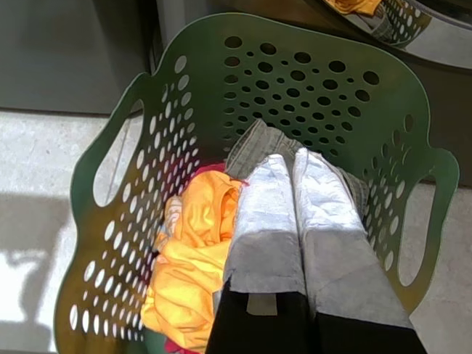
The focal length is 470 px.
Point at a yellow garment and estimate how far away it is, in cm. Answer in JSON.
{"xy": [192, 251], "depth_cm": 51.4}
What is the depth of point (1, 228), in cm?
70.6
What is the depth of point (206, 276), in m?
0.51
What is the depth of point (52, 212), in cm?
71.9
